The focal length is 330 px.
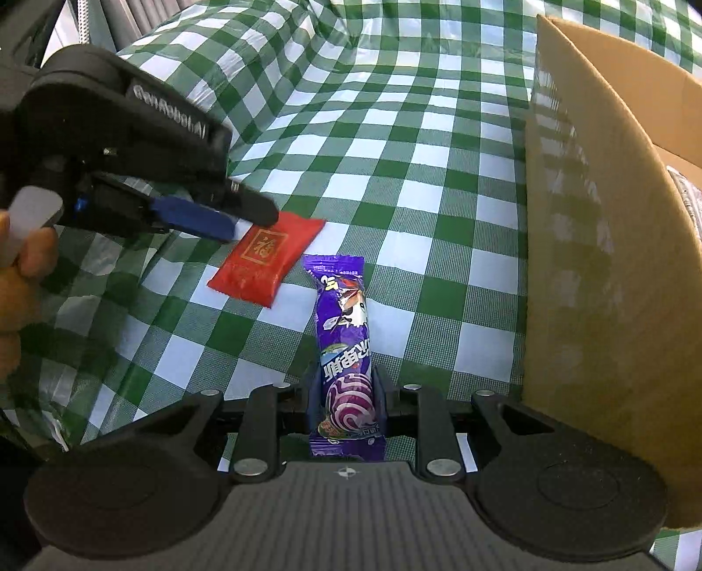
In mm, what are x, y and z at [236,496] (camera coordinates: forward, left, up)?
(48, 19, -35)

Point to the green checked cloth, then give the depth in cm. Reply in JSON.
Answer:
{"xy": [395, 110], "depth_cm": 32.1}

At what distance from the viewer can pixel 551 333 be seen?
12.5cm

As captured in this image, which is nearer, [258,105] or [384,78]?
[258,105]

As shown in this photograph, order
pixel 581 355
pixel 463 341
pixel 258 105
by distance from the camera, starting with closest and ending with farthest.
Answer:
1. pixel 581 355
2. pixel 463 341
3. pixel 258 105

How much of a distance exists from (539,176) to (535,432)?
0.184 meters

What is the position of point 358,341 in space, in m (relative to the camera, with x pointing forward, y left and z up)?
(0.135, -0.005, -0.019)

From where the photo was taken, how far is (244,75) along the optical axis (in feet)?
0.979

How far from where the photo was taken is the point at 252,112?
33.3 cm

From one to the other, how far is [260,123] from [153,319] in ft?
0.867

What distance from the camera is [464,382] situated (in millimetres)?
163

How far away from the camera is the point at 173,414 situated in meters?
0.074

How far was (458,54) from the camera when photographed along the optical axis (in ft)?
1.185

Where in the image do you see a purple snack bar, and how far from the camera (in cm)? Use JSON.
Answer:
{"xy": [346, 346], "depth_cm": 13.3}

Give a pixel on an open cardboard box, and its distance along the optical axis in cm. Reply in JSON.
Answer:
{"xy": [592, 245], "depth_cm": 9.5}

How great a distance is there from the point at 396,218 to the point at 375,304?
0.074 meters

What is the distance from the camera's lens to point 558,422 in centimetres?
6.5

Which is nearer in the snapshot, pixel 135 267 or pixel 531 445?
pixel 531 445

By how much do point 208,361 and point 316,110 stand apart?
313mm

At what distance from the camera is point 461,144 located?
27.4 centimetres
